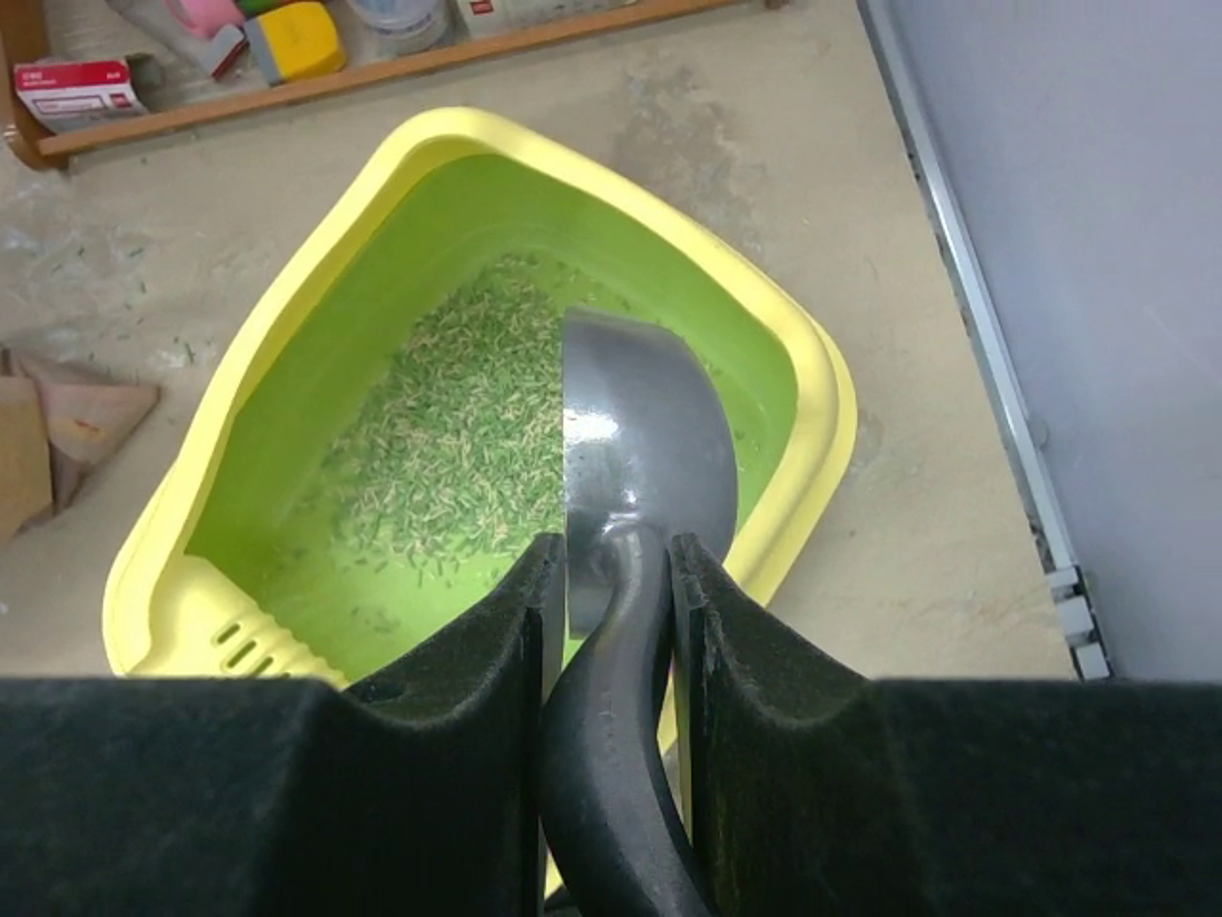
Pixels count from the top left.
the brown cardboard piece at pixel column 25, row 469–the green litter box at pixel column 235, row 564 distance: 12 cm
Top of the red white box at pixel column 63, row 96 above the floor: 4 cm
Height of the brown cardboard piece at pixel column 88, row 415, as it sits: 4 cm
